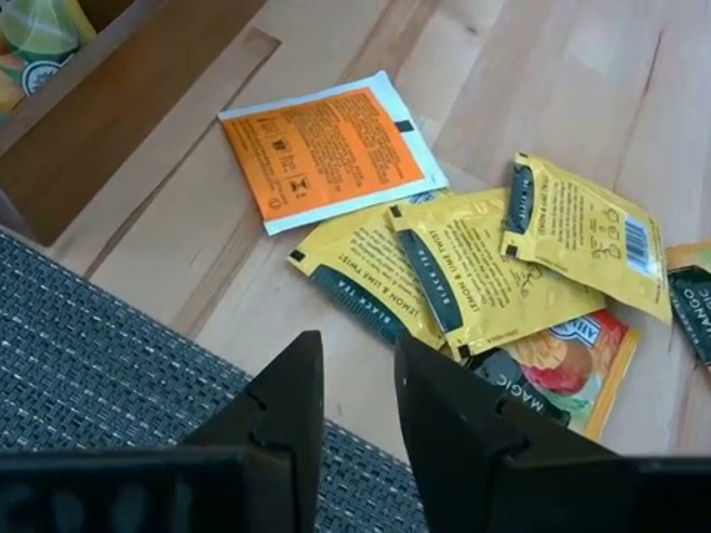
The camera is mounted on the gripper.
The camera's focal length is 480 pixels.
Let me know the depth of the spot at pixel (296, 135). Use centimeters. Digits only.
20.1
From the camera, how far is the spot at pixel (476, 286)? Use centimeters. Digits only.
18.6
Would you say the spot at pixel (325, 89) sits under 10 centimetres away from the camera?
nope
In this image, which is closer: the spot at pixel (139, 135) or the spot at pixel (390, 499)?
spot at pixel (390, 499)
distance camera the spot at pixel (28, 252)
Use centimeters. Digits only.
15.7
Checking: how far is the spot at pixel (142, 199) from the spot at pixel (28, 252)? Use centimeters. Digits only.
4.3
